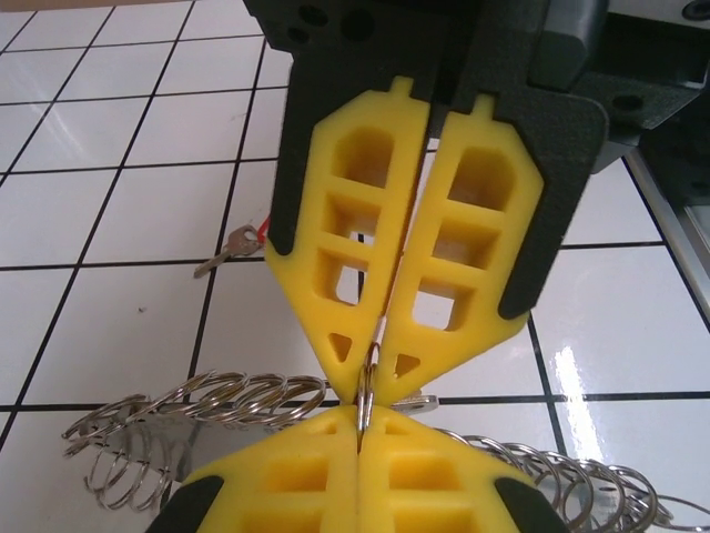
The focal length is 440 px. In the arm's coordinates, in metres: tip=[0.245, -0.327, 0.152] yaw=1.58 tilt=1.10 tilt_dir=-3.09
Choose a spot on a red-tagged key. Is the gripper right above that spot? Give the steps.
Red-tagged key: at (232, 248)
Going straight down, the gripper lands at: (380, 518)
Error right in the picture: about -0.097 m
Error up in the picture: about 0.166 m
Picture right, in the arm's axes = (cos(yaw), sin(yaw)) = (cos(1.58), sin(1.58)) = (-0.009, 1.000)
Picture up, in the arm's axes = (-sin(yaw), cos(yaw)) = (-1.000, -0.009)
Move = error right * picture right + error up * picture up = -0.097 * (-0.009, 1.000) + 0.166 * (-1.000, -0.009) = (-0.165, -0.098) m
New position = tip + move = (0.245, -0.327) + (-0.165, -0.098) = (0.080, -0.425) m
Length of the move = sqrt((-0.165)^2 + (-0.098)^2) = 0.192 m
Lined up (within 0.02 m)? 0.192 >= 0.02, so no
